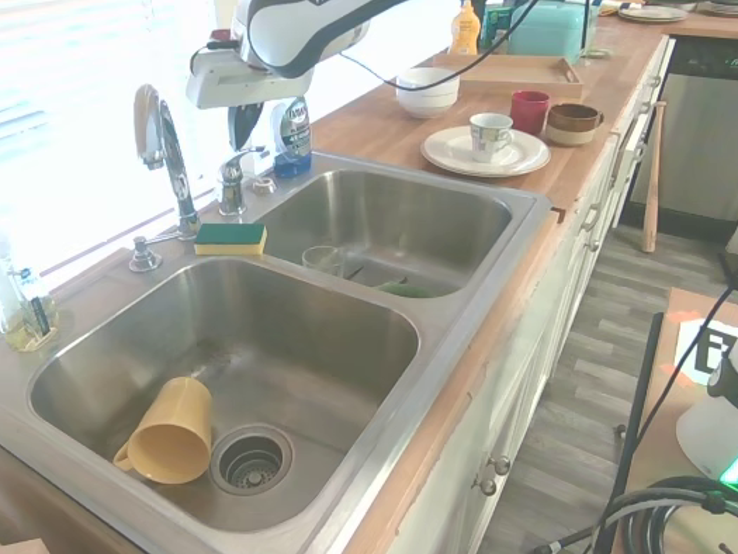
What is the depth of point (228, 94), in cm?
79.7
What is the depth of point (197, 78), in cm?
75.2
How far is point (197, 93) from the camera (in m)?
0.764
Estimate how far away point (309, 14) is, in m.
0.594
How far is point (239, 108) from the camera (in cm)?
84.0
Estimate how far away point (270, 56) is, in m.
0.632
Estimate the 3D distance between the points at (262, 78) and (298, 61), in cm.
20.2
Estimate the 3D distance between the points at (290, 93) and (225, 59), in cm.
13.8
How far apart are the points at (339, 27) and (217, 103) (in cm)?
26.9
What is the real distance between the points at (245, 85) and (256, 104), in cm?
5.4
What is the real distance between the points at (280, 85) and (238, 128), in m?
0.095
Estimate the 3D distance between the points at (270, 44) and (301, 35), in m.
0.038
